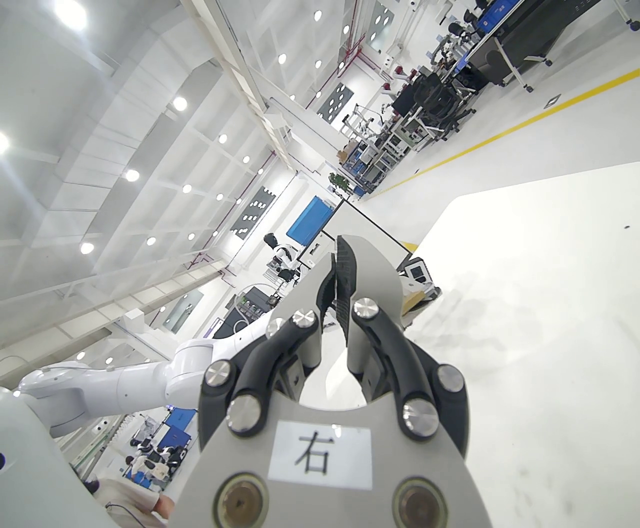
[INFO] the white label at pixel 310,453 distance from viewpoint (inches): 2.2
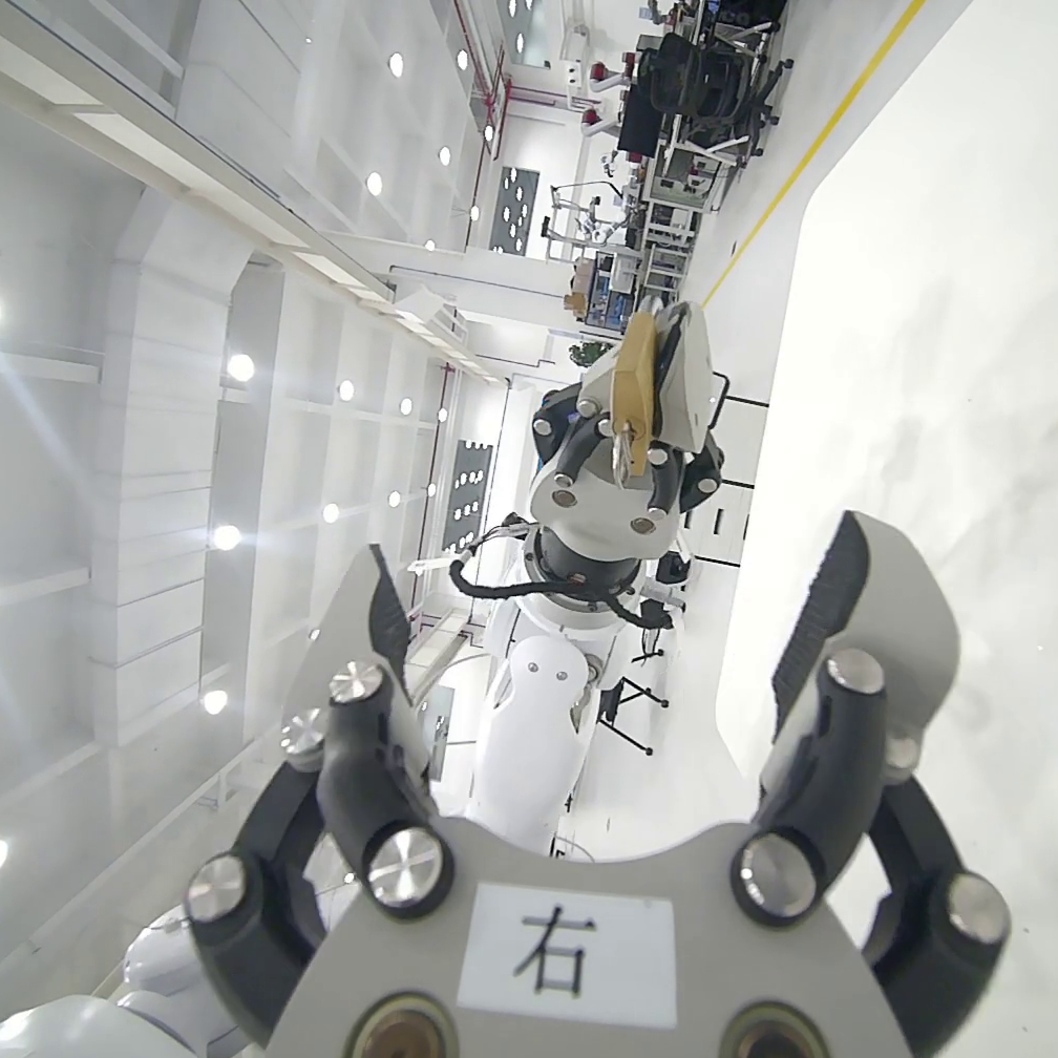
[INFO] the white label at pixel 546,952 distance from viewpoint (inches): 2.4
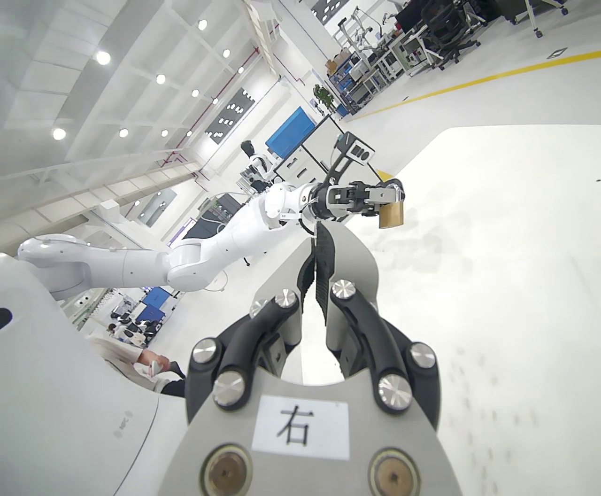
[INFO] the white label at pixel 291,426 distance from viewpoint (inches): 2.2
